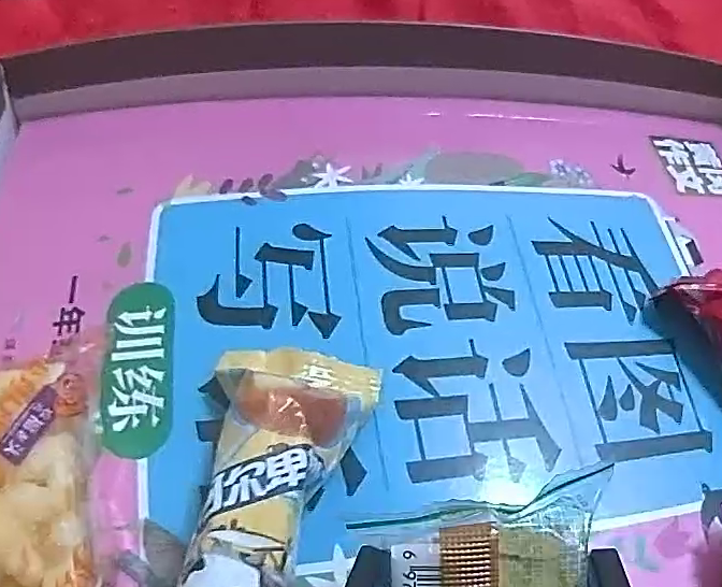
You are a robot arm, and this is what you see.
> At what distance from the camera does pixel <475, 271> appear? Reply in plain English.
Looks like 7.5 in.
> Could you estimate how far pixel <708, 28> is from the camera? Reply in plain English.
It's about 11.8 in away.
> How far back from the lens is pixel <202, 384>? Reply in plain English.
6.5 in.
